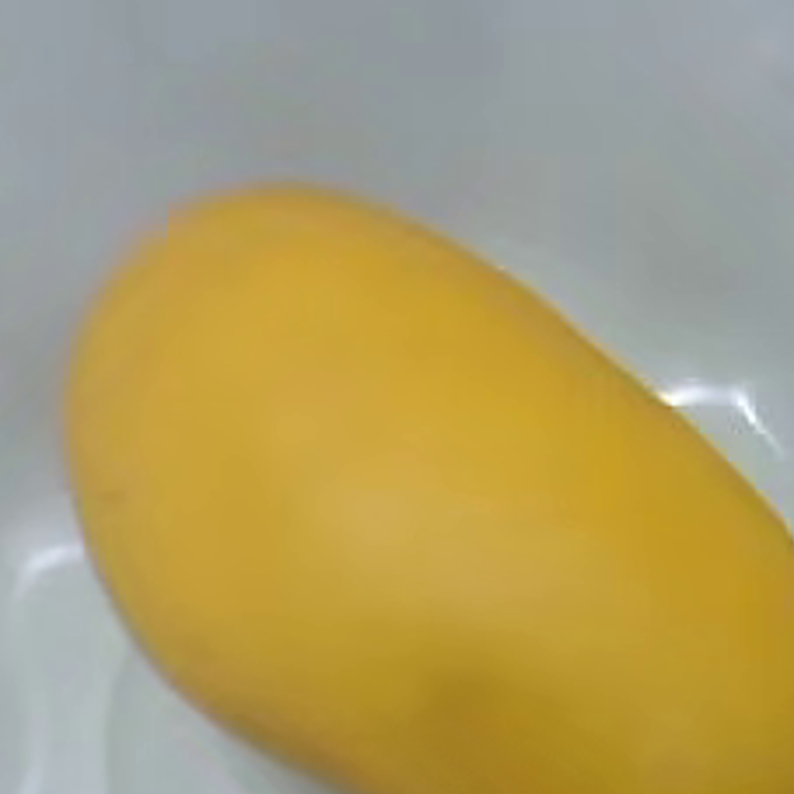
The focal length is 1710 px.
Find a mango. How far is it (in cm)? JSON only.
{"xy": [424, 550], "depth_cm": 18.4}
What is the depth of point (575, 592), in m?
0.185
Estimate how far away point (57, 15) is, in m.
0.206
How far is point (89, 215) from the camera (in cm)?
21.5
